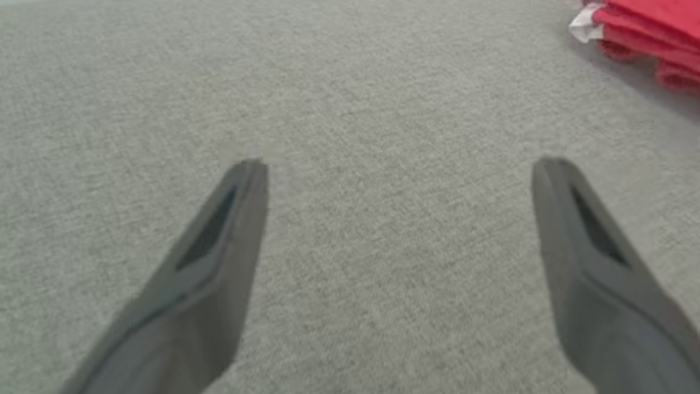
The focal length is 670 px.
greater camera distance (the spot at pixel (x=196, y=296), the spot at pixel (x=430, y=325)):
The spot at pixel (x=430, y=325)
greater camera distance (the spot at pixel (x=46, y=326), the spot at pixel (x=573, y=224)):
The spot at pixel (x=46, y=326)
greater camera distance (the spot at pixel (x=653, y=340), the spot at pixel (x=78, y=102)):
The spot at pixel (x=78, y=102)
